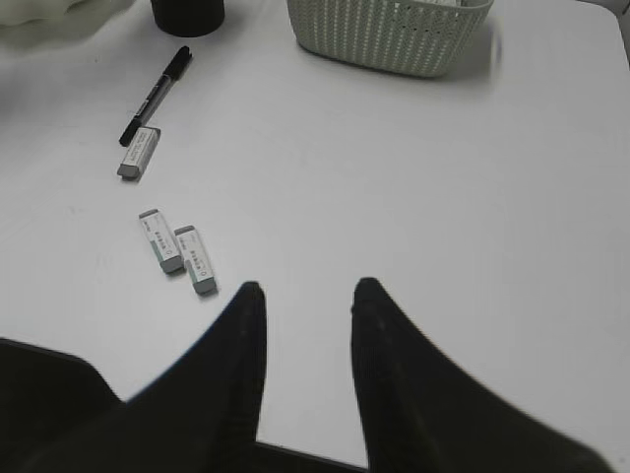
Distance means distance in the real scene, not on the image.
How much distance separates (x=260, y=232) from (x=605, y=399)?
273 mm

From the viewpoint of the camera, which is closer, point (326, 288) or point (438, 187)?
point (326, 288)

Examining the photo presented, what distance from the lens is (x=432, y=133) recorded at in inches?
18.18

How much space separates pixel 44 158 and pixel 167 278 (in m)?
0.17

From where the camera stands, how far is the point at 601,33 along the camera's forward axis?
0.56 m

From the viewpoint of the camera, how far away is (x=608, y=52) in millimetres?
546

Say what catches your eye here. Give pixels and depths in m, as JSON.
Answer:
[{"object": "basket", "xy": [389, 30], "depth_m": 0.458}, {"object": "erasers", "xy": [174, 251], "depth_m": 0.363}]

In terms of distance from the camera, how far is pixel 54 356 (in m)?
0.33

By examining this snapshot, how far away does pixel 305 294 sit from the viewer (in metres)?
0.36

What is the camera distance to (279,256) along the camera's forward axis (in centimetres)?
37.8

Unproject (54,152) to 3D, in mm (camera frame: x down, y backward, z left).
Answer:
(-57, -422, 227)

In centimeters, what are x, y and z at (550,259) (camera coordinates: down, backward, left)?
(3.3, -39.0, -18.8)

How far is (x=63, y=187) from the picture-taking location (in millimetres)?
402

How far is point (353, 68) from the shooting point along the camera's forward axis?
1.666ft

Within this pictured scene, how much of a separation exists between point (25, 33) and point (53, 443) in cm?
41.7

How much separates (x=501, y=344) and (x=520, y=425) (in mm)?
310

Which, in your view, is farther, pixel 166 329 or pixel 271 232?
pixel 271 232

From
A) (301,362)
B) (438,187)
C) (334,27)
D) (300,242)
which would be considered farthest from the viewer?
(334,27)
